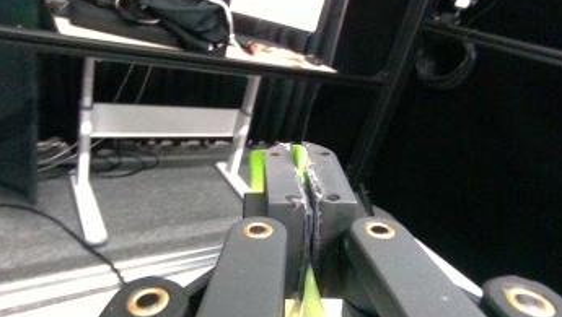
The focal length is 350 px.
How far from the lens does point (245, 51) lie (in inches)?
48.95

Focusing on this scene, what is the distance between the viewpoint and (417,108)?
1.45m

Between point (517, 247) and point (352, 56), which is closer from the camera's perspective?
point (517, 247)

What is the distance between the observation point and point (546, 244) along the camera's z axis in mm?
1115

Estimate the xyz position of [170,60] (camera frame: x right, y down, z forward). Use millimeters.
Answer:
(-297, -262, 928)

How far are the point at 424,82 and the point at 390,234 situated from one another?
58.88 inches

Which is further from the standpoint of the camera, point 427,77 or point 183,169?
point 183,169

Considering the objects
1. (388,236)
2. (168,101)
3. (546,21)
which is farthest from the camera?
(168,101)

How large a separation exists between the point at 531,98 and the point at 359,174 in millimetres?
676

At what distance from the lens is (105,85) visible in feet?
5.20

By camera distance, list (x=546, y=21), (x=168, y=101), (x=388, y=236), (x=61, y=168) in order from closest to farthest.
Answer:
(x=388, y=236) < (x=546, y=21) < (x=61, y=168) < (x=168, y=101)

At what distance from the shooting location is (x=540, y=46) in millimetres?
1085

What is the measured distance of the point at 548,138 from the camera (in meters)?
1.10

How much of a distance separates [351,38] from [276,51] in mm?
291

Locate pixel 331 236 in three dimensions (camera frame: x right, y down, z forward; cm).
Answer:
(1.1, 1.8, 8.2)

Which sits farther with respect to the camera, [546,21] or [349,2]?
[349,2]

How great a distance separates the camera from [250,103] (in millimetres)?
1729

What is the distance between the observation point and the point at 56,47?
0.77 m

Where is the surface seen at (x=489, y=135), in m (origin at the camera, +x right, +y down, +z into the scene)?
(0.714, -0.079, 1.237)

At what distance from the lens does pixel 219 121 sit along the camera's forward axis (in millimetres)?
1761

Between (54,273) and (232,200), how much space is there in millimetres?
814

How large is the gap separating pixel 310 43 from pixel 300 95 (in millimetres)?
483

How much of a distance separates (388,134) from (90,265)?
1.27 m
